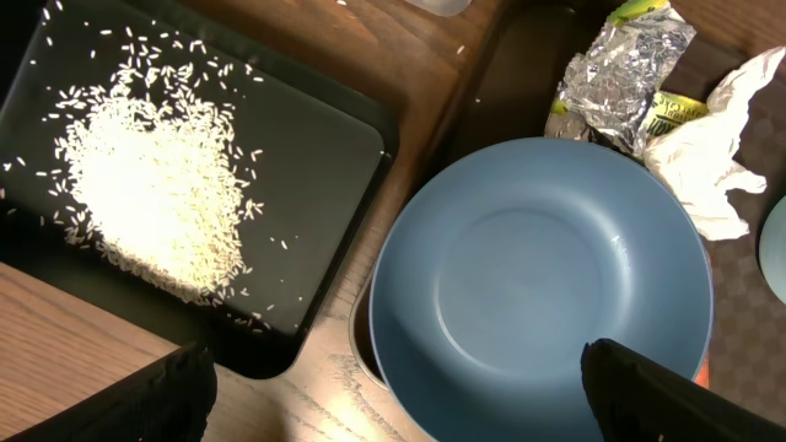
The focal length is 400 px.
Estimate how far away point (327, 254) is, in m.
0.279
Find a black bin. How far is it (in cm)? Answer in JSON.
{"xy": [344, 161], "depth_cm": 27.5}
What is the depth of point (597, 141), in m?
0.262
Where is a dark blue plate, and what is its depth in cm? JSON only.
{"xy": [542, 283], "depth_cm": 27.8}
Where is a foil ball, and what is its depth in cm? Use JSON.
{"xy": [614, 74], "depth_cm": 23.7}
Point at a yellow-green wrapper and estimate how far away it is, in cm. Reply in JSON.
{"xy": [657, 111], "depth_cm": 25.9}
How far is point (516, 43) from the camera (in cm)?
27.2
